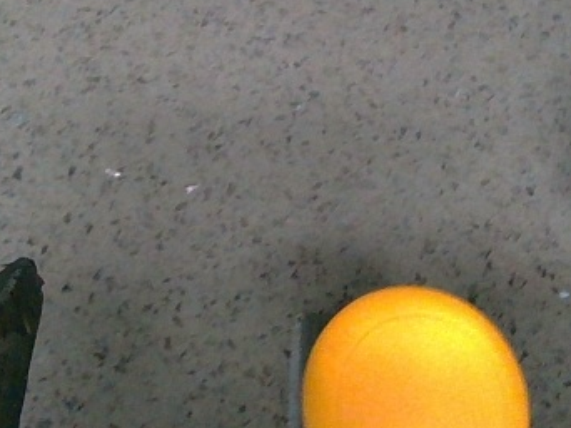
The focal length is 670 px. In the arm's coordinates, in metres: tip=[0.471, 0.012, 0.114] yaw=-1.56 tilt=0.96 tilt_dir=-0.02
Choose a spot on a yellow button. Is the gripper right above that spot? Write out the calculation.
Yellow button: pixel (416, 400)
Where the gripper would land: (261, 340)
Error right in the image ≈ 0.019 m
Error up in the image ≈ -0.017 m
Image right, in the arm's axes = (cos(yaw), sin(yaw)) = (cos(-1.56), sin(-1.56)) = (0.011, -1.000)
Image up, in the arm's axes = (-sin(yaw), cos(yaw)) = (1.000, 0.011)
Move = error right × image right + error up × image up = 0.019 × (0.011, -1.000) + (-0.017) × (1.000, 0.011) = (-0.017, -0.019) m
Goal = tip + move = (0.471, 0.012) + (-0.017, -0.019) = (0.454, -0.007) m
Length of the move = √((-0.017)² + (-0.019)²) = 0.025 m
Lined up (within 0.02 m)? 0.025 ≥ 0.02, so no
